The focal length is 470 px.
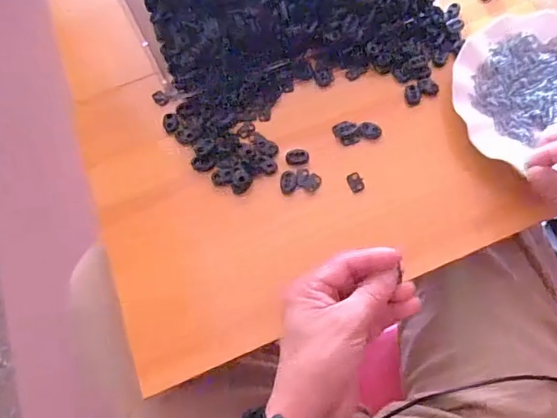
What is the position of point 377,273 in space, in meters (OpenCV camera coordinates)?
(0.074, 0.047, 0.342)

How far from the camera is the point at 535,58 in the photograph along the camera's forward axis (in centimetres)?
43.5

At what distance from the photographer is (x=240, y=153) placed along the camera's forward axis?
17.55 inches

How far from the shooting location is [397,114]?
1.470 feet

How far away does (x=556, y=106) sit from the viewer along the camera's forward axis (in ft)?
1.369

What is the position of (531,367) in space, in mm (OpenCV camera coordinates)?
(234, 145, 422)

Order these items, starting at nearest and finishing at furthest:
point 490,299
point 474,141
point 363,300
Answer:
1. point 363,300
2. point 474,141
3. point 490,299

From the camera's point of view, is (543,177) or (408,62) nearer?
(543,177)

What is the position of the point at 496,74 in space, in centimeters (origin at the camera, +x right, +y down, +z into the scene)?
(21.4, -13.2, 43.2)

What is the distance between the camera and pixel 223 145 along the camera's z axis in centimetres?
45.1

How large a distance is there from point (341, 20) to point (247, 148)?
0.163 m

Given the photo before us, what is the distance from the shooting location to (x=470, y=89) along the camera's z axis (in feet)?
1.403

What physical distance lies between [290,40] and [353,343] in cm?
30.3

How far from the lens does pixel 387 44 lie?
0.456 m

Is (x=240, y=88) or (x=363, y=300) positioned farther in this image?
(x=240, y=88)

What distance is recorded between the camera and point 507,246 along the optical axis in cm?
44.3

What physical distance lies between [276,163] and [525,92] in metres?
0.249

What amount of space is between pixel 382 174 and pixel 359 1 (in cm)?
18.0

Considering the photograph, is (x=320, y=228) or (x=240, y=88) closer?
(x=320, y=228)

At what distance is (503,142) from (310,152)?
0.582 ft

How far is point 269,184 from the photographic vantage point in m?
0.437

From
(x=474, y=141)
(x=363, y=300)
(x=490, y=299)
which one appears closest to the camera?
(x=363, y=300)

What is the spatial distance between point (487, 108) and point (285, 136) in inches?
7.64
